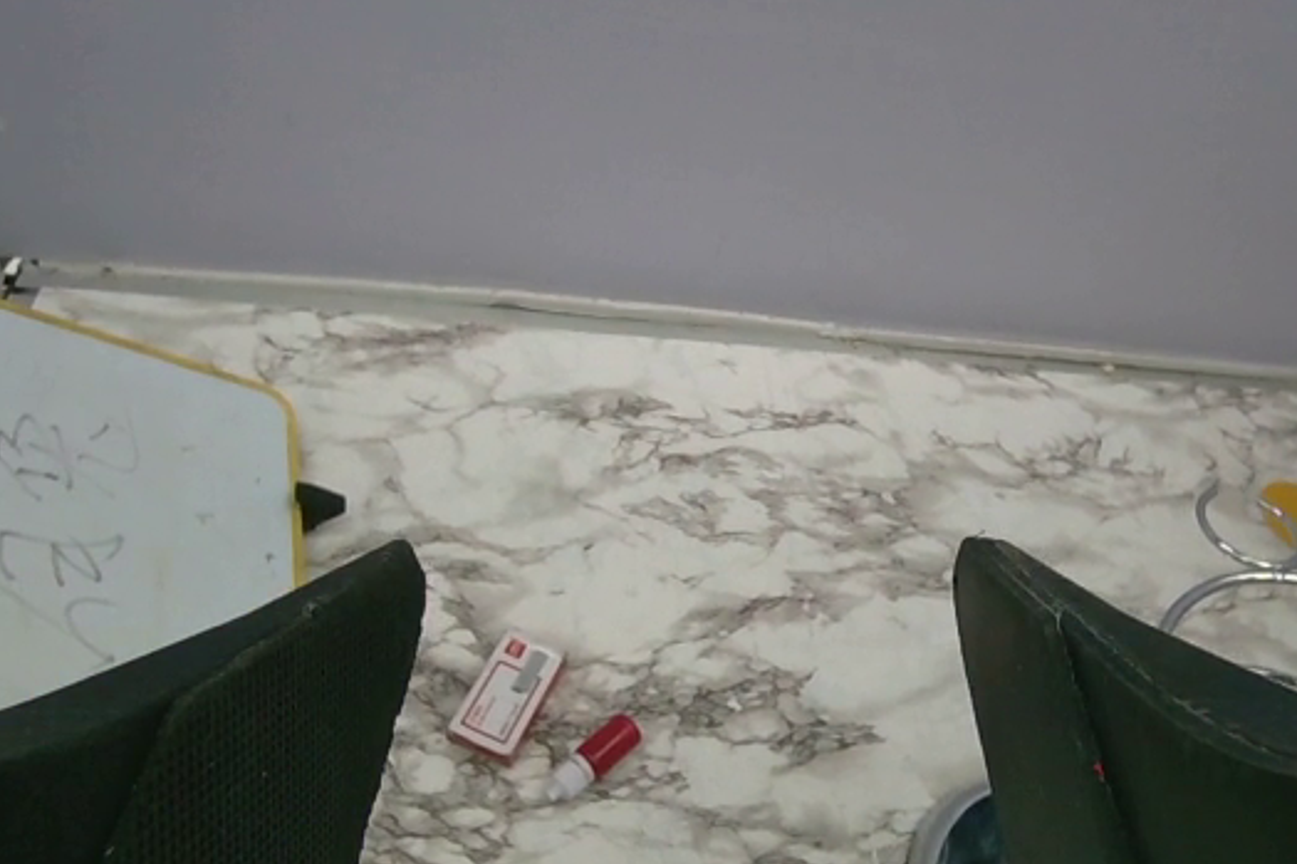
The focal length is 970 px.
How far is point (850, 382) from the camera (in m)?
0.767
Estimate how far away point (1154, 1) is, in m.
0.624
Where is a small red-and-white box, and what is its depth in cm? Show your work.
Position in the image: (493, 719)
Edge pixels: (476, 749), (535, 643)
Apparent size = sqrt((535 - 476)**2 + (749 - 643)**2) = 121 px
Physical size ~ 6.5 cm
Depth = focal length * physical size / apparent size = 970 * 6.5 / 121 = 52.1 cm
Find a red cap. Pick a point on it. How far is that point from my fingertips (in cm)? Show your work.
Where the fingertips would meet: pixel (689, 562), depth ~ 14.9 cm
Red cap: pixel (615, 738), depth ~ 52.0 cm
Ahead = object depth - fingertip depth = 52.0 - 14.9 = 37.1 cm
Right of the fingertips ~ -5.8 cm
Down from the fingertips ~ 14.1 cm
Straight-line distance = sqrt(ahead**2 + right**2 + down**2) = sqrt(37.1**2 + (-5.8)**2 + 14.1**2) = 40.1 cm
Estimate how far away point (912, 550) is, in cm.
67.1
